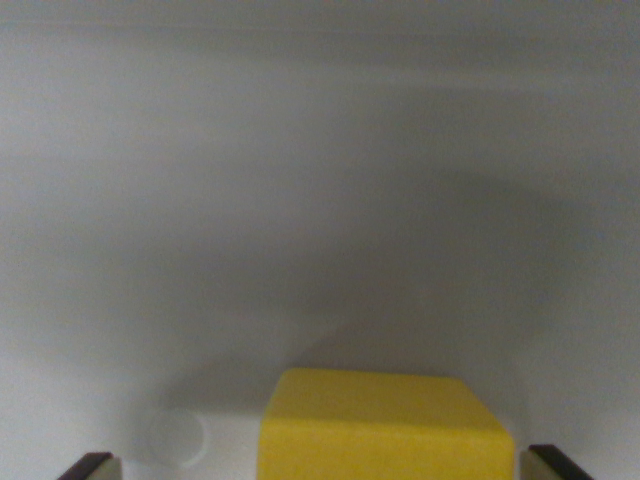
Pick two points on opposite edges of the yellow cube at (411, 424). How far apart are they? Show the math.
True span ≈ 4.4 cm
Edges: (262, 424), (501, 424)
Apparent span = 501 - 262 = 239 px
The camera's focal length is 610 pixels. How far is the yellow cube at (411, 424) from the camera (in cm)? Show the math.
Depth = focal length * true span / apparent span = 610 * 4.4 / 239 = 11.2 cm
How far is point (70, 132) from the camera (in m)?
0.147
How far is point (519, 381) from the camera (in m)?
0.148
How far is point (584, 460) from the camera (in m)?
0.148
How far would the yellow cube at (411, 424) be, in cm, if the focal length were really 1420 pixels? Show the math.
Depth = focal length * true span / apparent span = 1420 * 4.4 / 239 = 26.1 cm
